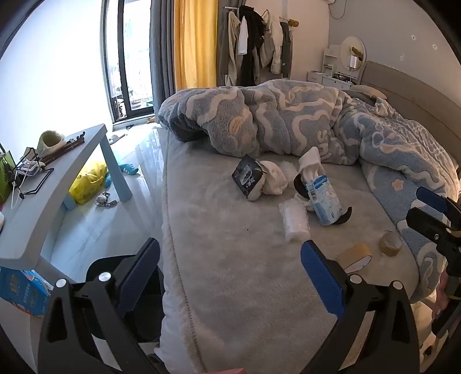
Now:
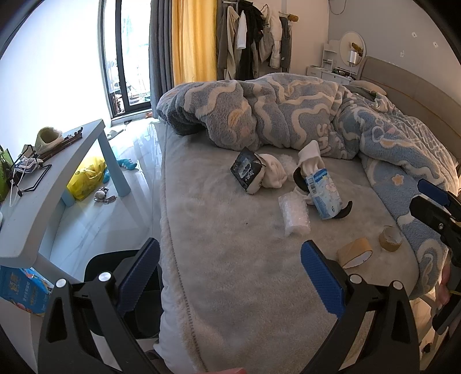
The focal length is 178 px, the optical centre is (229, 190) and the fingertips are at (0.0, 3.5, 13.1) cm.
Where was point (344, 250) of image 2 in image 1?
[344, 255]
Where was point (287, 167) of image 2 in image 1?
[288, 174]
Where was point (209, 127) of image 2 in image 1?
[211, 134]
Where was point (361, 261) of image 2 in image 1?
[360, 266]
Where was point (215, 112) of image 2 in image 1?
[217, 119]
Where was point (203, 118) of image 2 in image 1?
[205, 125]
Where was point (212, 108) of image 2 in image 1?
[214, 115]
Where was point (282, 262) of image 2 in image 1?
[283, 267]
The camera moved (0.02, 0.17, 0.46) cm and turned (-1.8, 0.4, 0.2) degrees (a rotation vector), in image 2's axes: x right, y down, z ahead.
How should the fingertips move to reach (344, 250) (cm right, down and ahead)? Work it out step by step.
Same point in image 1: (344, 255)
Lens distortion: too large to triangulate
Estimated depth ~ 17.1 cm
Right of the camera ~ 13.8 cm
Down from the camera ~ 7.2 cm
From the fingertips = (right, down, depth) - fingertips = (13.8, 7.2, 17.1) - (0.0, 3.5, 13.1) = (13.8, 3.7, 4.0) cm
Between the fingers? no
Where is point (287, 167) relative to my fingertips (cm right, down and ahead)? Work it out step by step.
Same point in image 1: (288, 174)
Lens distortion: small
Without the rotation = (288, 174) rotated by (1.8, -0.4, -0.2) degrees = (287, 168)
Disparity in y = 168 - 167 = 1 px, too small to triangulate
Estimated depth ~ 32.5 cm
Right of the camera ~ 11.2 cm
Down from the camera ~ -4.5 cm
From the fingertips = (right, down, depth) - fingertips = (11.2, -4.5, 32.5) - (0.0, 3.5, 13.1) = (11.2, -8.0, 19.4) cm
Between the fingers? no
